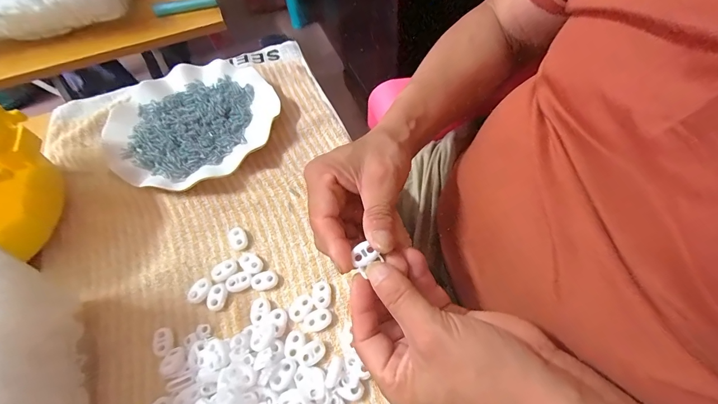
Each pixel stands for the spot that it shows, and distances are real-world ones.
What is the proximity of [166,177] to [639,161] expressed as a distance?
380 mm

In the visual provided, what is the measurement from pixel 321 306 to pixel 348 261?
65 millimetres

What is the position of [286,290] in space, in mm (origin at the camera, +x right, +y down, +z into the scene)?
(-63, 76, 298)

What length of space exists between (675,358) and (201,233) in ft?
1.175

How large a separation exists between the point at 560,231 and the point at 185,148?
354 mm

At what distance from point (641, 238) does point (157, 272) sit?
0.363 m

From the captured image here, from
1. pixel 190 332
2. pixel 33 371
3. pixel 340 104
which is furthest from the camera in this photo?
pixel 340 104

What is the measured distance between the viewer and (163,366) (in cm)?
25.9

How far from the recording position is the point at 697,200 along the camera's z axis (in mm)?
180

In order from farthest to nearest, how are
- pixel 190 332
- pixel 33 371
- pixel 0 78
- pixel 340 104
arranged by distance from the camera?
1. pixel 340 104
2. pixel 0 78
3. pixel 190 332
4. pixel 33 371

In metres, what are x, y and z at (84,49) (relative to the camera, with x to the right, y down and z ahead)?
(-0.406, -0.225, 0.512)

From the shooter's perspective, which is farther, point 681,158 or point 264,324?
point 264,324

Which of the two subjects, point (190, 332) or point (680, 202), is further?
point (190, 332)

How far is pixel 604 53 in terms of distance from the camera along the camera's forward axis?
0.735 feet

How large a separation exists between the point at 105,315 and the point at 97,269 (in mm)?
52

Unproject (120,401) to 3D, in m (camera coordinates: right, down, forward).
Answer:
(-0.186, 0.156, 0.270)

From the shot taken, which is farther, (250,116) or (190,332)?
(250,116)

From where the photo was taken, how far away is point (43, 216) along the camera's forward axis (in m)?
0.316

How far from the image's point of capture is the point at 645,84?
198 mm

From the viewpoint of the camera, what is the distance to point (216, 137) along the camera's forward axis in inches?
14.90

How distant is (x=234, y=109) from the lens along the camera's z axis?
39.8cm

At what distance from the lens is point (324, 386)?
247mm

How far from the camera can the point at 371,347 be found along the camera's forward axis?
0.735 feet
